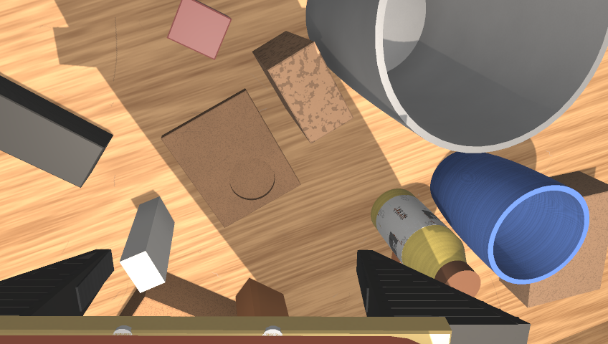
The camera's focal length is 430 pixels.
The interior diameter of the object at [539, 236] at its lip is 0.077 m.
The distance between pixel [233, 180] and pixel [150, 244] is 0.095 m.
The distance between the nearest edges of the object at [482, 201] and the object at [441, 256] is 0.006 m.
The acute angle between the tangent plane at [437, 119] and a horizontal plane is 89°.
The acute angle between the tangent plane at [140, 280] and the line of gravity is 90°.
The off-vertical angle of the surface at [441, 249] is 25°.
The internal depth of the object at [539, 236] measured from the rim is 0.107 m.
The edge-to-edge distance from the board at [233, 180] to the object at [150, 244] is 0.032 m.
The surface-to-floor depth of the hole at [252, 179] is 0.003 m.
